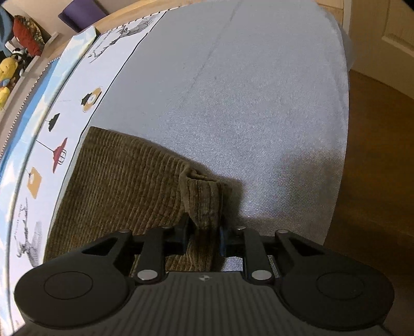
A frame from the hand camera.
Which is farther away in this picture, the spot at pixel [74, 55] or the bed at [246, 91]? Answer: spot at pixel [74, 55]
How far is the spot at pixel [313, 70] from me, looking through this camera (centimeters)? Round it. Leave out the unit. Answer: 18
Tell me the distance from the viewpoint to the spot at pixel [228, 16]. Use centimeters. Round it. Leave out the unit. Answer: 27
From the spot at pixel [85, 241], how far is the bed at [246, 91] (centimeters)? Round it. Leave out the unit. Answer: 27
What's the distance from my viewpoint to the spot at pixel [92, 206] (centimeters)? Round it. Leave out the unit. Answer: 21
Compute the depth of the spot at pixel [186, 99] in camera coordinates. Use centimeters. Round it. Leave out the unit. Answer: 23
